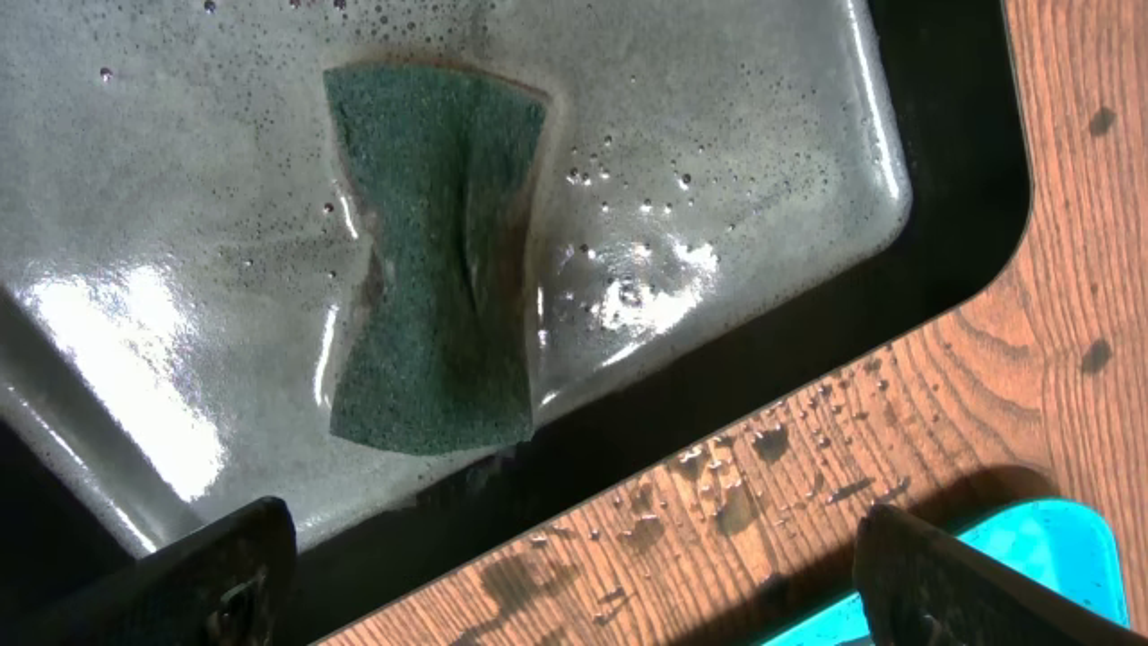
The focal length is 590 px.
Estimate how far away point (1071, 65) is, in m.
0.189
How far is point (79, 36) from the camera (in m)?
0.131
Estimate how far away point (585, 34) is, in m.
0.152
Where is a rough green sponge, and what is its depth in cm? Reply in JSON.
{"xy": [436, 126], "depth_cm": 12.4}
